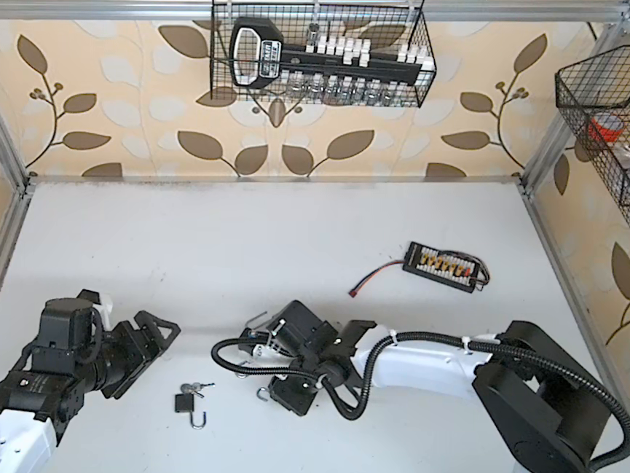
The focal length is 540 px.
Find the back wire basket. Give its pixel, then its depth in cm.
(333, 43), 83.2 cm
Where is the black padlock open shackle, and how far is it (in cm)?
(183, 402), 89.9 cm
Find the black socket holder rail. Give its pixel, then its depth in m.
(260, 49), 0.851 m
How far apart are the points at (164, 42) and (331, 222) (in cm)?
50.7
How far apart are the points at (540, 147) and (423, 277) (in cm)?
43.0
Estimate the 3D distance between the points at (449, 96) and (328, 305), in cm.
49.3
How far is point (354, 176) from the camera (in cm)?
126.6
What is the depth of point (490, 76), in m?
1.06
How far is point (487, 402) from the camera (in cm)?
48.8
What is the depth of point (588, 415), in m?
0.48
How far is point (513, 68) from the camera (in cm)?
104.6
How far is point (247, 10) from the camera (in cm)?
92.4
